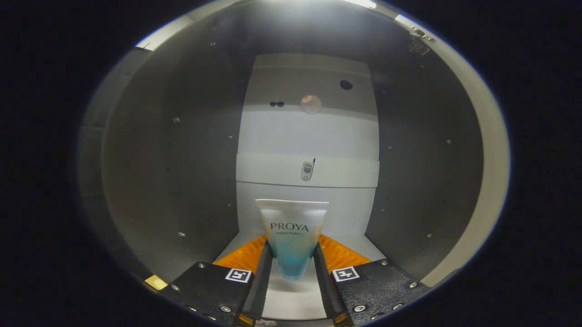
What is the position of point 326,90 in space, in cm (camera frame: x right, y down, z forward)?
(8.1, -23.5, 32.8)

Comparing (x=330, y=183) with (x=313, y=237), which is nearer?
(x=313, y=237)

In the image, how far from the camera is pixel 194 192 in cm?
17.6

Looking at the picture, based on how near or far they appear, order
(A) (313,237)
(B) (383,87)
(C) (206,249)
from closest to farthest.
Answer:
1. (A) (313,237)
2. (C) (206,249)
3. (B) (383,87)

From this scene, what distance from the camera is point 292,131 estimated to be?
326mm

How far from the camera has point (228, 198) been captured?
0.957 feet

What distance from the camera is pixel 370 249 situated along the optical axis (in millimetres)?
266

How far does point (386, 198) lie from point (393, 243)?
11.8 centimetres

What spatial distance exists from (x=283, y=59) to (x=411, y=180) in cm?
48.1

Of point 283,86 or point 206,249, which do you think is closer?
point 206,249

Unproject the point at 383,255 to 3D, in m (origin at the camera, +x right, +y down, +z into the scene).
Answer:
(0.194, 0.217, 0.228)

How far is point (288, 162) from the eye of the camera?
0.325 m

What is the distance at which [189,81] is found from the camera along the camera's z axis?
11.9 centimetres

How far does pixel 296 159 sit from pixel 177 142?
24.0 cm

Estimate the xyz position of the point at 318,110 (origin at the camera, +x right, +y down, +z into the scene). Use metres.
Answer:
(0.058, -0.163, 0.327)

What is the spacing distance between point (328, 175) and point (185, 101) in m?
0.310

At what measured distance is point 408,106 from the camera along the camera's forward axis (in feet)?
0.654

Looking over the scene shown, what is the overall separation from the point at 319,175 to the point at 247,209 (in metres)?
0.192

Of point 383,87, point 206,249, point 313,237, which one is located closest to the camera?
point 313,237

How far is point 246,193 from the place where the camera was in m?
0.329

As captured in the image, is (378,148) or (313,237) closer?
(313,237)

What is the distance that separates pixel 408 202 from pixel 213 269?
0.297m

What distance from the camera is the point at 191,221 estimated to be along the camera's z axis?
0.530ft
